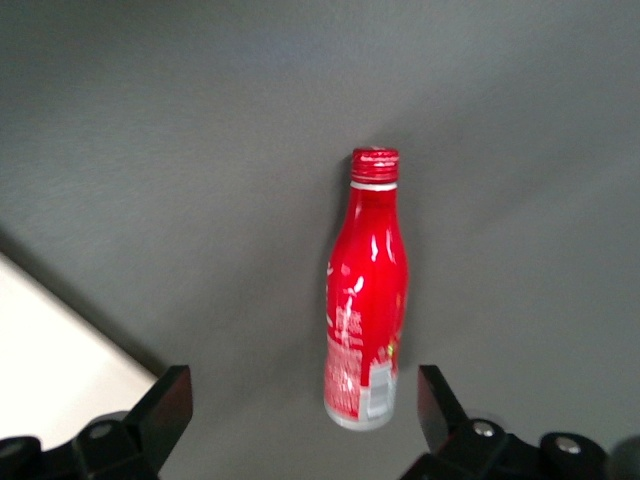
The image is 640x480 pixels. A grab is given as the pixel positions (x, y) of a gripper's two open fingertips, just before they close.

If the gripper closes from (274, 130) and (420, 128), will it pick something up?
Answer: No

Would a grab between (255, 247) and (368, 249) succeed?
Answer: No

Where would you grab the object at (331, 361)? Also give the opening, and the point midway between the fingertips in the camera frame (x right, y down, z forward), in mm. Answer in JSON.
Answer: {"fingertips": [[309, 288], [416, 284]], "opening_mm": 73, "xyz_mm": [26, 31, 257]}

